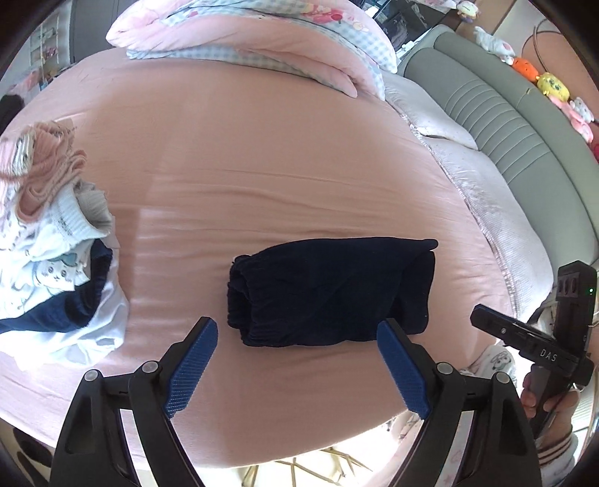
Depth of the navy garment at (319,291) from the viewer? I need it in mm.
209 mm
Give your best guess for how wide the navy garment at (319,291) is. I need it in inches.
4.1 in
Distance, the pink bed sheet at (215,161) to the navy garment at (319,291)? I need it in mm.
245 mm
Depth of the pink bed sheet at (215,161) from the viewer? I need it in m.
0.309 m
